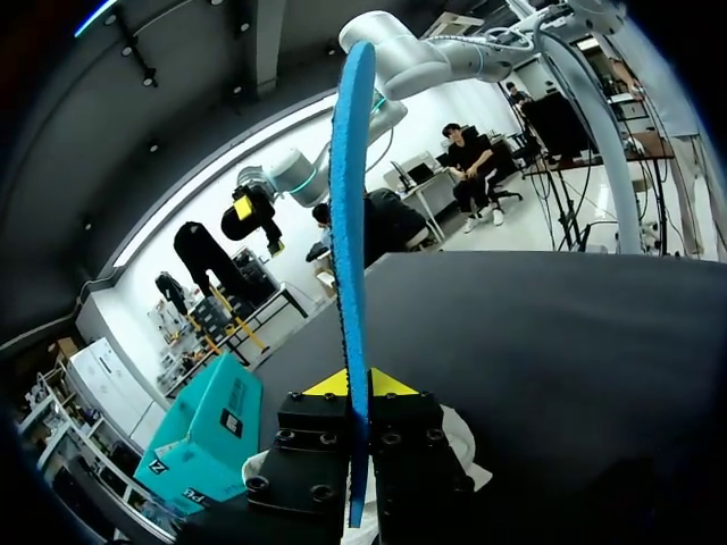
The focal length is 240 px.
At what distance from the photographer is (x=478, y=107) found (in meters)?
3.449

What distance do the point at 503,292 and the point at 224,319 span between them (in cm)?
284.5

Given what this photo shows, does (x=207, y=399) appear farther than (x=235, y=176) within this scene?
No

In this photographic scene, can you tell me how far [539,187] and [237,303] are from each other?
13.361 ft

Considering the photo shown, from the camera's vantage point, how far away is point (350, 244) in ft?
0.215

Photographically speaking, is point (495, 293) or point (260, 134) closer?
point (495, 293)

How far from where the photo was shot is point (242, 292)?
2.115m

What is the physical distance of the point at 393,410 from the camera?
3.02 inches

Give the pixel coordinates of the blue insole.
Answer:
(351,227)

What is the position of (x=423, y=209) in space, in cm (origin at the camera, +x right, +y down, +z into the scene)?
(89.3, -100.0, 330.7)

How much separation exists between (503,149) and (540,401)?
182.02 inches

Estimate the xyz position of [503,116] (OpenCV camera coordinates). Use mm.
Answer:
(2759, -3146, 3249)

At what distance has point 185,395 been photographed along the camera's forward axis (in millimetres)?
558

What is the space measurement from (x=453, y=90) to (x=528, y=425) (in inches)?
216.31

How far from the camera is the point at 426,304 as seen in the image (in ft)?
1.646

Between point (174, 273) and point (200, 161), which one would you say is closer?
point (200, 161)

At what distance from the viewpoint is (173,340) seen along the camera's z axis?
8.395ft

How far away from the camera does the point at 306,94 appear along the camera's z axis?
259.9 cm
